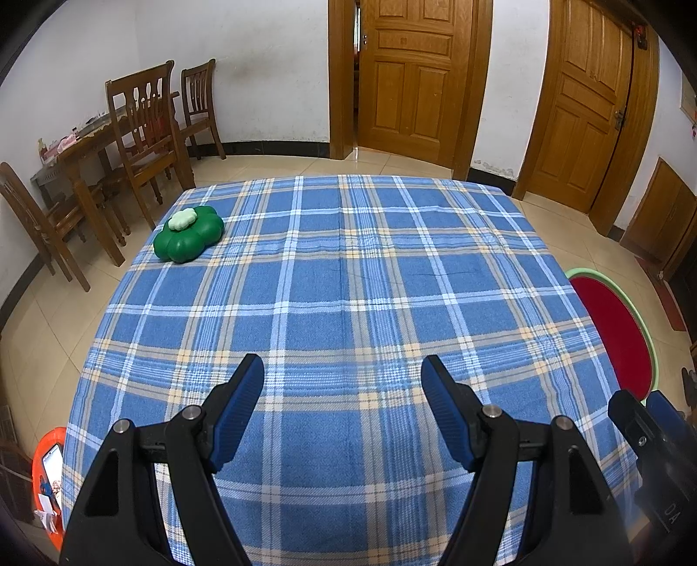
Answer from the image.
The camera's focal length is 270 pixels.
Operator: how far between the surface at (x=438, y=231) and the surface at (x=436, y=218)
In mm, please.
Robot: 28 mm
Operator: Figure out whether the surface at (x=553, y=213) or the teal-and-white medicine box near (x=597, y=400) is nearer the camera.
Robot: I don't see a teal-and-white medicine box.
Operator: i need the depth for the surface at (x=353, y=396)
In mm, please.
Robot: 177 mm
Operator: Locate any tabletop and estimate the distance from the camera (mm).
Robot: (x=349, y=305), 231 mm
